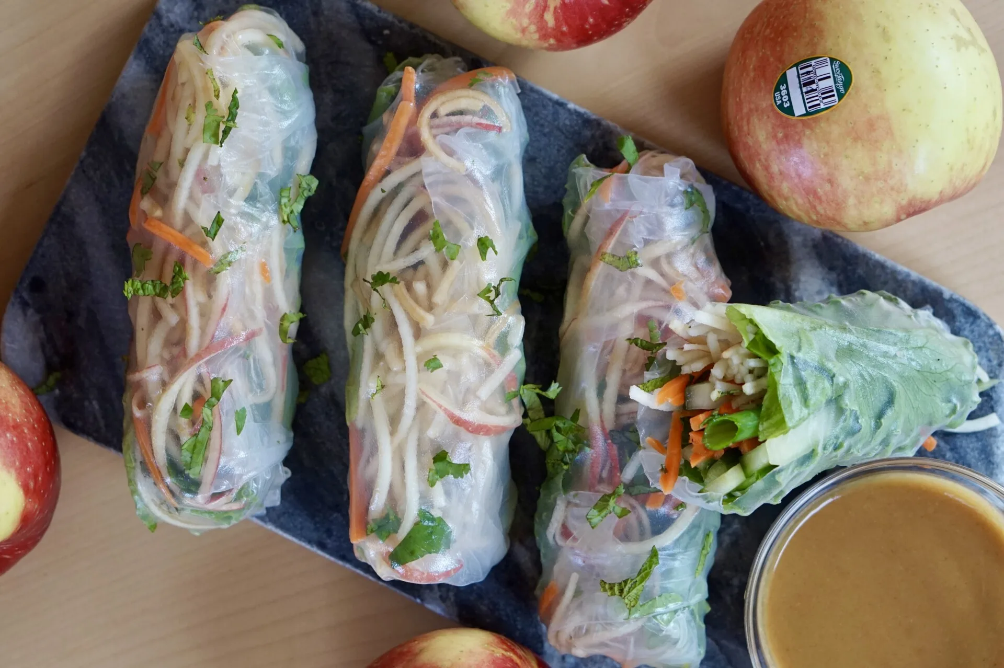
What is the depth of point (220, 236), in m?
0.584
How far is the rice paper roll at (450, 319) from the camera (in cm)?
60.5
